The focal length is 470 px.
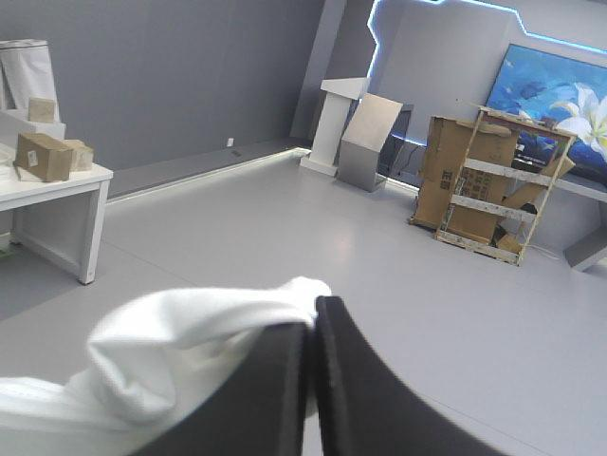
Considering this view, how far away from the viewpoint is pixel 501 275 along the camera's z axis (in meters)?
3.613

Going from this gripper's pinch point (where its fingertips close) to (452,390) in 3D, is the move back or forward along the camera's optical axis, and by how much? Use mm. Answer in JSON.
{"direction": "forward", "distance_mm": 2015}

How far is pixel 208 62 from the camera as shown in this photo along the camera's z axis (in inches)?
152.86

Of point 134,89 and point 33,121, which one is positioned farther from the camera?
point 134,89

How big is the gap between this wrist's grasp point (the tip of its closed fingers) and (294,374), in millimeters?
40

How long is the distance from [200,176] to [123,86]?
1119 mm

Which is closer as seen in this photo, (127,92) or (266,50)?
(127,92)

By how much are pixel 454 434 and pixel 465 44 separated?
5425 millimetres

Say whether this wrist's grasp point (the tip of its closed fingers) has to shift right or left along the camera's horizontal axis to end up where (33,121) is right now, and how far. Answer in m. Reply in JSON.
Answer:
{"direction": "left", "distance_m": 1.217}

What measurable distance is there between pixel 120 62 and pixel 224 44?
1.194 meters

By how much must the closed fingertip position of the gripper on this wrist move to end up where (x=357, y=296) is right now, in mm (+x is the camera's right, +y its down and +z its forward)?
(318, 500, 2617)

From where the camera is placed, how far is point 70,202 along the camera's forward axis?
228.3cm

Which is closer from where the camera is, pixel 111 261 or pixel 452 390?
pixel 452 390

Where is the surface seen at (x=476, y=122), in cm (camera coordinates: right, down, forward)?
(136.0, -65.3, 367.8)

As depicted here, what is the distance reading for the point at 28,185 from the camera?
1851mm

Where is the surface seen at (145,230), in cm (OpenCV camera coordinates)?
(-98.8, 15.5, 296.1)

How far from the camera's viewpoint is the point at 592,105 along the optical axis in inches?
169.89

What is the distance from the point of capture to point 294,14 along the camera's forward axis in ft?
16.397

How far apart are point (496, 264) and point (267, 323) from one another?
4.042 metres

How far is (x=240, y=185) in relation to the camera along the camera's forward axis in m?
4.143

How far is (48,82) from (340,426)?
2.768 meters

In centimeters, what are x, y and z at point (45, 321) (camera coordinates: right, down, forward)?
(-109.9, 49.6, 202.7)

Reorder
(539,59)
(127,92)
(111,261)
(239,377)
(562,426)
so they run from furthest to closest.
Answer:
(539,59)
(127,92)
(111,261)
(562,426)
(239,377)

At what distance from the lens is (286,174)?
487.0 cm

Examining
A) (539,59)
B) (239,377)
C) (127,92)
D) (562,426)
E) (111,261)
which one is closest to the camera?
(239,377)

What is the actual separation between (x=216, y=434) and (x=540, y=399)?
8.526ft

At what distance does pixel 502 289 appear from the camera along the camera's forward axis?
131.62 inches
